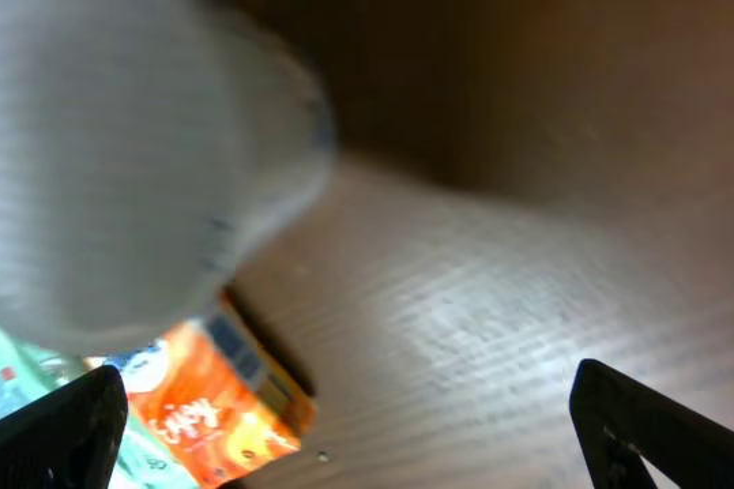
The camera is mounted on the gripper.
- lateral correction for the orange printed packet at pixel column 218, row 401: left
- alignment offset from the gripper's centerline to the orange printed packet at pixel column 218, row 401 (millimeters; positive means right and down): [-42, 43]
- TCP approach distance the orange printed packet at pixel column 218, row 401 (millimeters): 44
